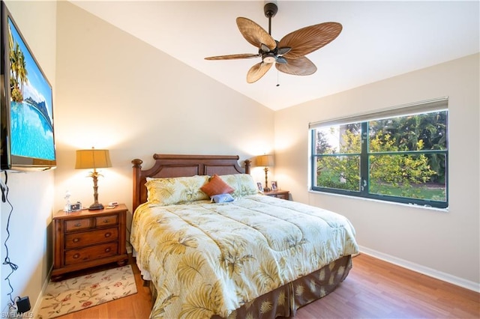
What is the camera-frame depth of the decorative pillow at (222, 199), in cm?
291.8
